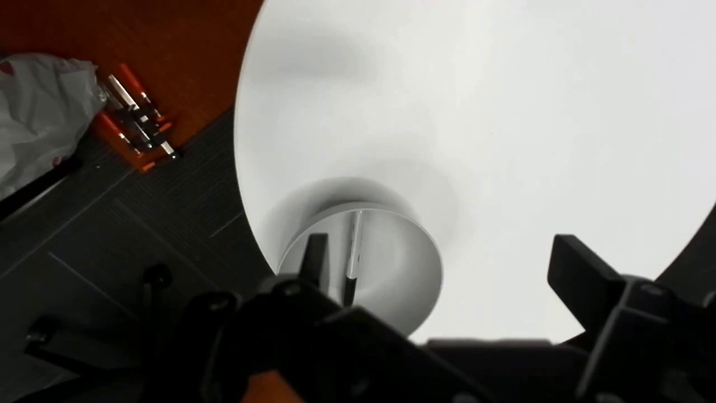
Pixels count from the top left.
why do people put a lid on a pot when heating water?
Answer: It keeps the heat and steam in, so the water boils sooner.
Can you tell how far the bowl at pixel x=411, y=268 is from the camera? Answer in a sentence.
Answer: The camera depth at the bowl at pixel x=411, y=268 is 18.6 inches.
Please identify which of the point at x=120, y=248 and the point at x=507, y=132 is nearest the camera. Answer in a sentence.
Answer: The nearer to the camera, of the point at x=120, y=248 and the point at x=507, y=132, is the point at x=507, y=132.
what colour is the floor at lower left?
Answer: dark grey
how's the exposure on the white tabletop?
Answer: It's very bright and looks blown out over much of its surface.
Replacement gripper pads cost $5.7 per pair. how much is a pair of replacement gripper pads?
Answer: A pair costs $5.7.
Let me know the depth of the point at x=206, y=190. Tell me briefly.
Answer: The depth of the point at x=206, y=190 is 45.7 inches.
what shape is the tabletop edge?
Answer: curved, looks round
